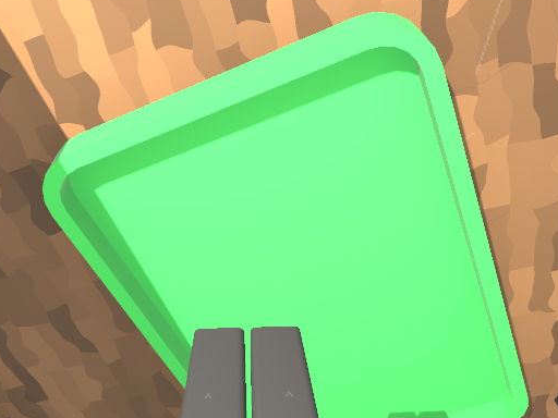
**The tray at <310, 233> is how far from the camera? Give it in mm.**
206 millimetres

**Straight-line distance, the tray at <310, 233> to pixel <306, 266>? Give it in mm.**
15 millimetres

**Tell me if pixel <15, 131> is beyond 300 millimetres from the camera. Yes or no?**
no

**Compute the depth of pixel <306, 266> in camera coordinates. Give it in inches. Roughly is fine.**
8 inches

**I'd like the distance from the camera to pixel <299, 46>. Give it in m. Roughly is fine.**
0.17 metres

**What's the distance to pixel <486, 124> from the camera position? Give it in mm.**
188 millimetres

